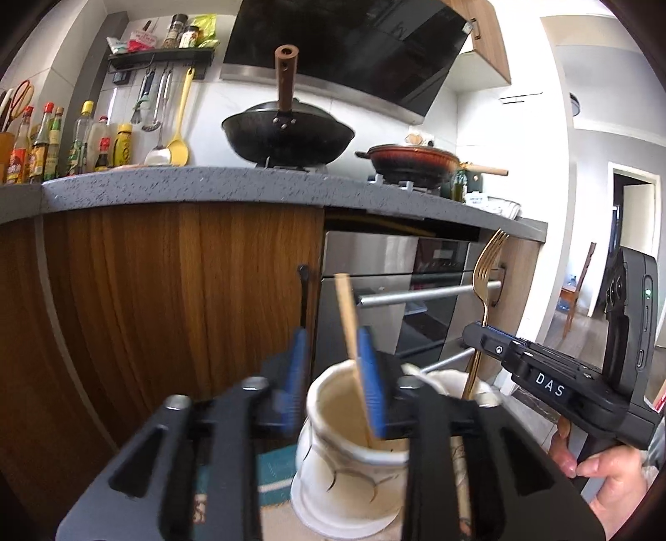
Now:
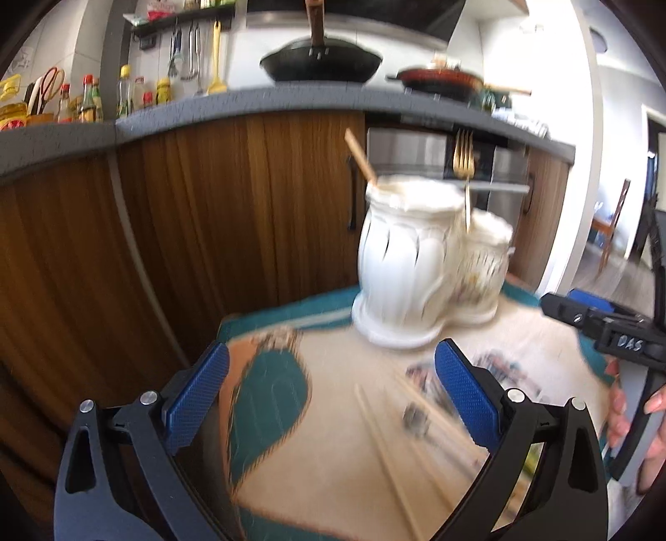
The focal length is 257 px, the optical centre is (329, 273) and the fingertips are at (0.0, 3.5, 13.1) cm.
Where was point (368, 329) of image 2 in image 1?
[310, 519]
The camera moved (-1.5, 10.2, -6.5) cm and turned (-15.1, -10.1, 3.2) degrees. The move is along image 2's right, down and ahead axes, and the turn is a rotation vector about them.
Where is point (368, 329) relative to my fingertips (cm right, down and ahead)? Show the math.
Same point in image 1: (310, 519)
Lens distortion: too large to triangulate
Estimated depth ≈ 24.7 cm
Right of the camera = (x − centre x) × depth / focal length = (368 − 329) × 24.7 / 257 = 3.7 cm
Down from the camera = (y − centre y) × depth / focal length = (329 − 273) × 24.7 / 257 = 5.4 cm
Offset = (right, down, depth) − fingertips = (3.7, 5.4, 24.7) − (0.0, 3.5, 13.1) = (3.7, 1.9, 11.6) cm
Between the fingers? no
